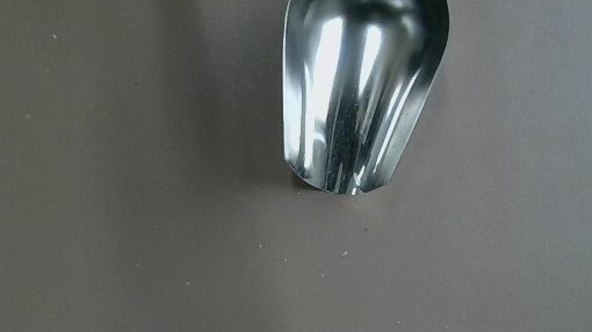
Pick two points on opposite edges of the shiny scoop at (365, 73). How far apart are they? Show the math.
Physical size ≈ 9.3 cm
Opposite edges: (282, 73), (437, 73)
Size in pixels = 437 − 282 = 155 px
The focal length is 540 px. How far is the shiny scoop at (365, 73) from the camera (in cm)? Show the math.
Distance from the camera = focal length × physical size / size in pixels = 540 × 9.3 / 155 = 32.4 cm
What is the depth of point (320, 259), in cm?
35.4
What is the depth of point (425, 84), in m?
0.325
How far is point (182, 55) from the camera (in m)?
0.359
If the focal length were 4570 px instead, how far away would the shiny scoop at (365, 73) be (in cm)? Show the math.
Distance from the camera = focal length × physical size / size in pixels = 4570 × 9.3 / 155 = 274.2 cm
